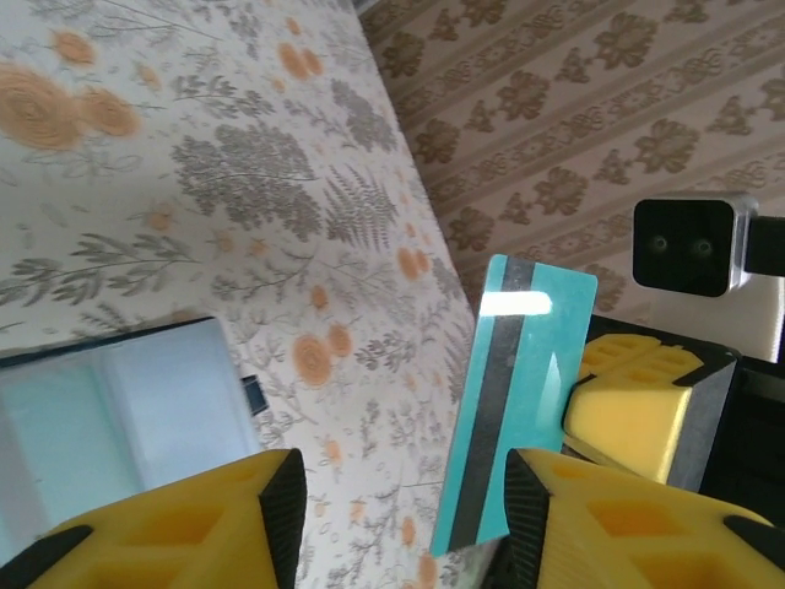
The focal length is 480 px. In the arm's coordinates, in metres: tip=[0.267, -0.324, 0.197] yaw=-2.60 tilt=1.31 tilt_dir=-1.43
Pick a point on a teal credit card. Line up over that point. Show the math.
Teal credit card: at (535, 306)
Going straight down, the gripper lands at: (5, 558)
Error right in the picture ≈ 0.035 m
Error up in the picture ≈ 0.051 m
Picture right, in the arm's axes = (cos(yaw), sin(yaw)) = (cos(-2.60), sin(-2.60)) = (-0.857, -0.516)
Picture up, in the arm's axes = (-sin(yaw), cos(yaw)) = (0.516, -0.857)
Move = error right × picture right + error up × picture up = 0.035 × (-0.857, -0.516) + 0.051 × (0.516, -0.857) = (-0.004, -0.062) m
Goal = tip + move = (0.267, -0.324) + (-0.004, -0.062) = (0.263, -0.386) m
Length of the move = √((-0.004)² + (-0.062)²) = 0.062 m
Lined up already (within 0.02 m)? 0.062 ≥ 0.02, so no
